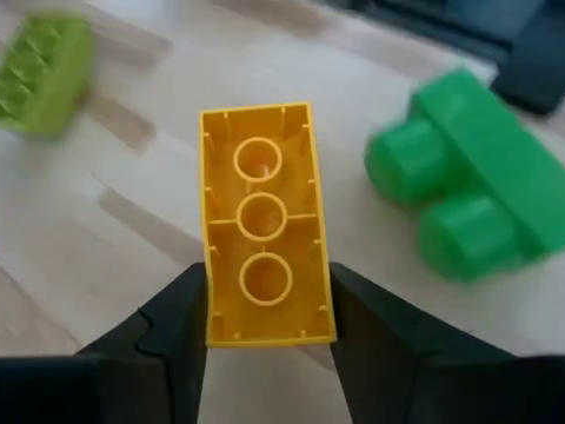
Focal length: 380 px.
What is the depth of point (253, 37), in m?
0.184
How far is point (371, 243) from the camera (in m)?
0.138
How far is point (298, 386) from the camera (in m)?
0.124
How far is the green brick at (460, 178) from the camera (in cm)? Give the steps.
True span ~ 5.7 cm
Edge pixels: (403, 119), (539, 258)
Apparent span = sqrt((539 - 403)**2 + (258 - 119)**2) = 194 px
Distance = focal length * true span / apparent span = 380 * 5.7 / 194 = 11.2 cm
